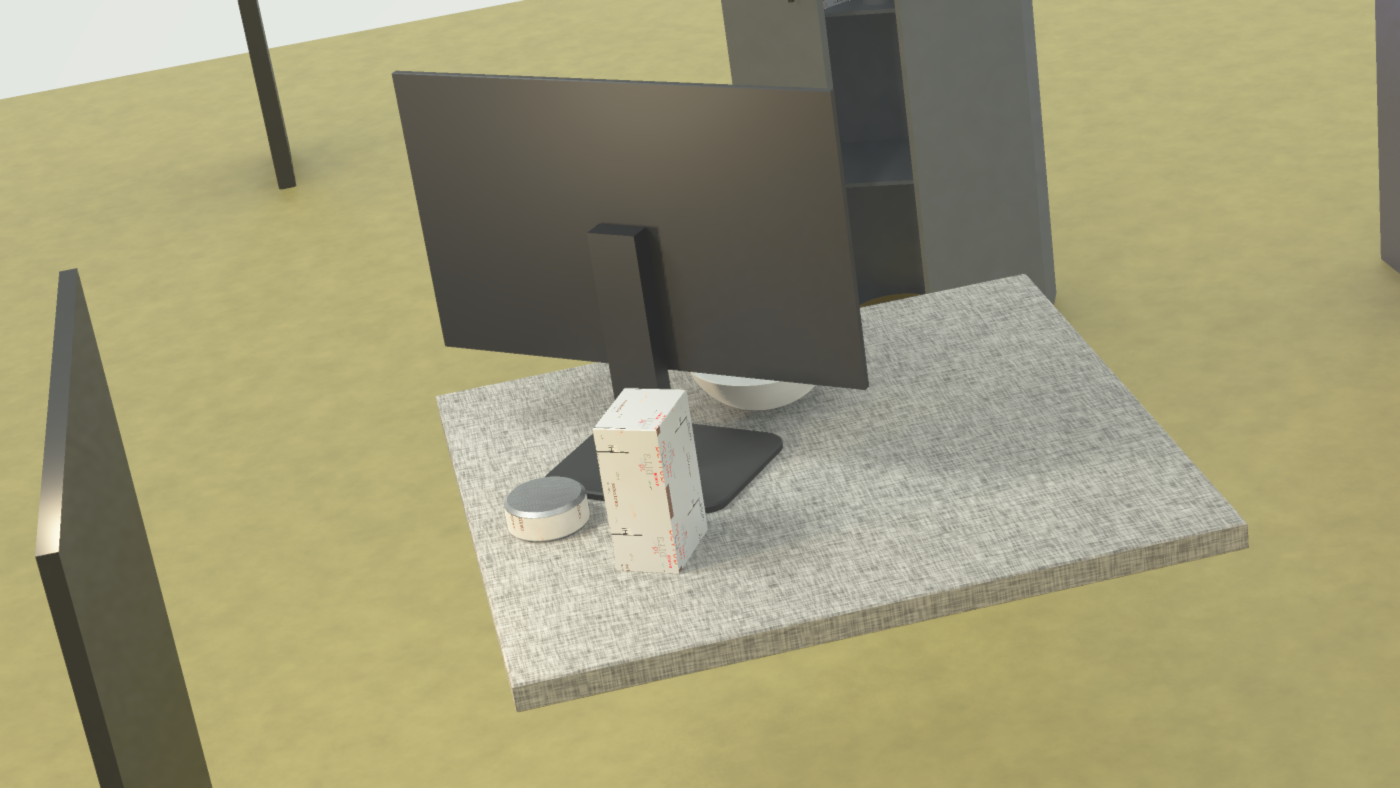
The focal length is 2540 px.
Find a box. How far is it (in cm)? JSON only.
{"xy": [650, 480], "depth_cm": 243.6}
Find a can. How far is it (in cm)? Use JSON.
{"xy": [546, 509], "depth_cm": 256.0}
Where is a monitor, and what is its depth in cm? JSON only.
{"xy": [640, 236], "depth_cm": 254.5}
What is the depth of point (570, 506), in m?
2.564
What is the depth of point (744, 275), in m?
2.522
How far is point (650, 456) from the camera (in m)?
2.423
